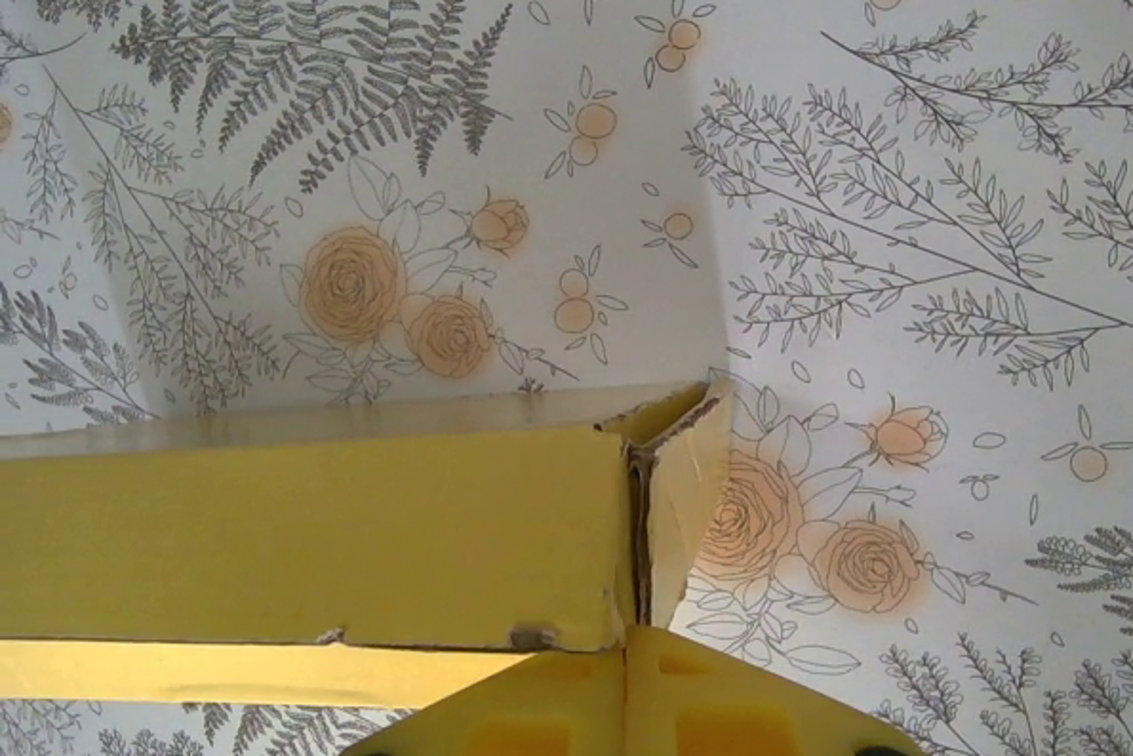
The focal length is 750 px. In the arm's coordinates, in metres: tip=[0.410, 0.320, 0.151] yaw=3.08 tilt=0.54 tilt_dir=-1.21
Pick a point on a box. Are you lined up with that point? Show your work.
Box: at (377, 555)
Spot straight below the gripper: (724, 521)
Error right in the image ≈ -0.028 m
Error up in the image ≈ 0.014 m (measured parallel to the ground, though from here the point appears below the landing spot)
Image right, in the arm's axes = (cos(yaw), sin(yaw)) = (cos(3.08), sin(3.08)) = (-0.998, 0.062)
Image up, in the arm's axes = (-sin(yaw), cos(yaw)) = (-0.062, -0.998)
Move = error right · image right + error up · image up = -0.028 · (-0.998, 0.062) + 0.014 · (-0.062, -0.998) = (0.027, -0.016) m
Target = tip + move = (0.410, 0.320) + (0.027, -0.016) = (0.437, 0.304) m
Distance to move = √(0.027² + (-0.016)²) = 0.031 m
Lined up (within 0.02 m)? 0.031 ≥ 0.02, so no
